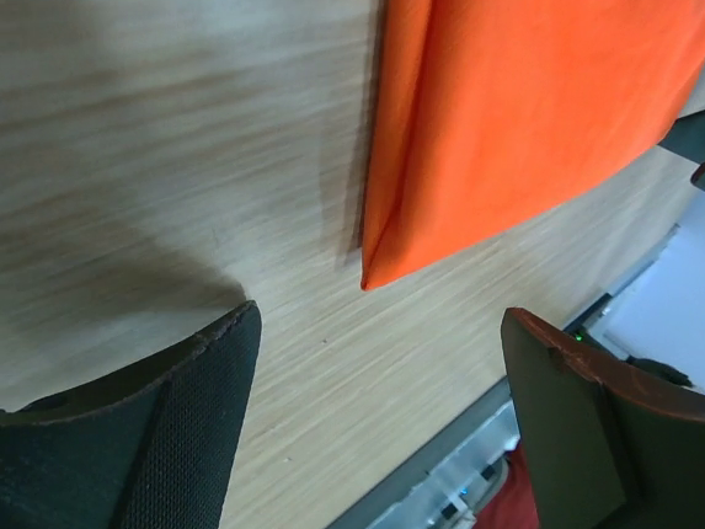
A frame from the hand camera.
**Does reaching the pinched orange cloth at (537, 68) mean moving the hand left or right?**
Right.

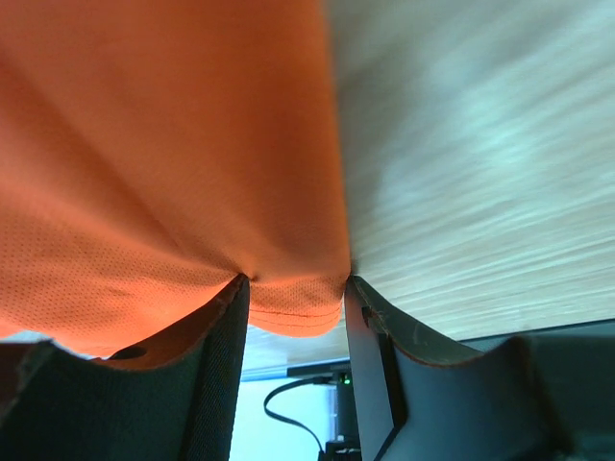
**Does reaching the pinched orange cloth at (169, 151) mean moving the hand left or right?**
Left.

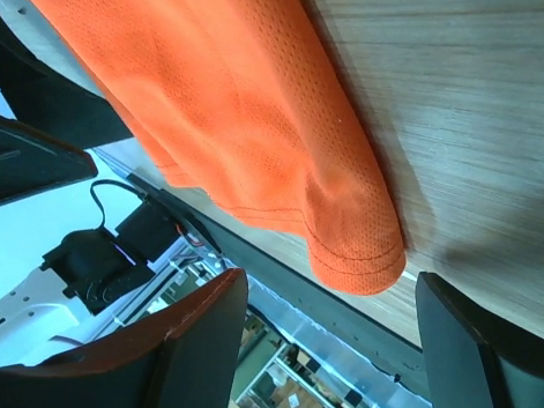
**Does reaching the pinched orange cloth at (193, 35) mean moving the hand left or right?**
Left.

